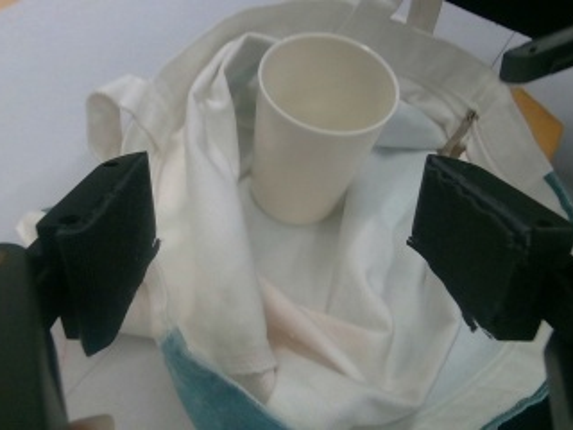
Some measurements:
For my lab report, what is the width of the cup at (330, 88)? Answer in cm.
6.7

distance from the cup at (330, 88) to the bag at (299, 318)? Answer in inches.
5.8

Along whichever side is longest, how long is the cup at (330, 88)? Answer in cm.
11.4

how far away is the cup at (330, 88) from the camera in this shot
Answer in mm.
252

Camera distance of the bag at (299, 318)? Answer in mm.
189

